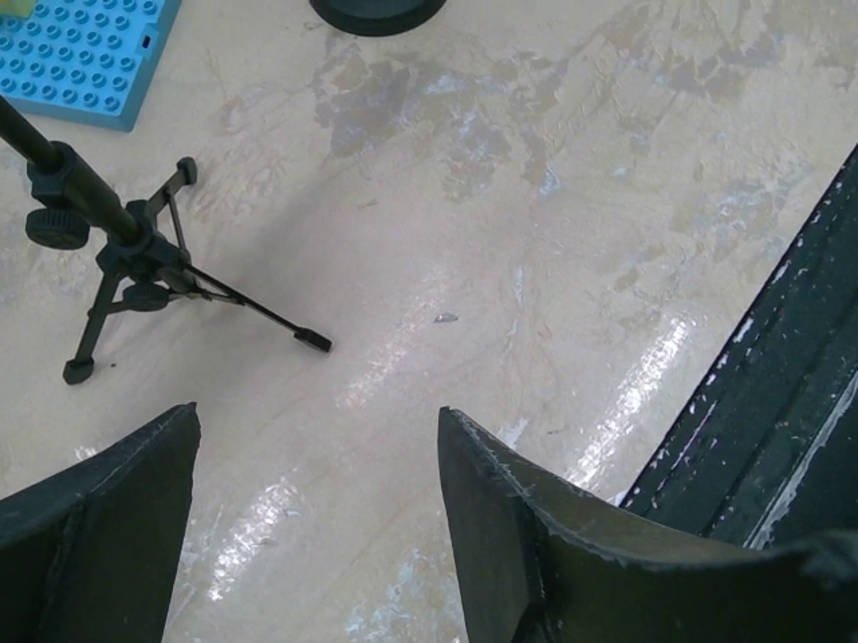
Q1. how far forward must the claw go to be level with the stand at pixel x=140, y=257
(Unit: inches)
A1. About 5.1in along the axis.

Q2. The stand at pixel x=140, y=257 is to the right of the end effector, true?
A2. no

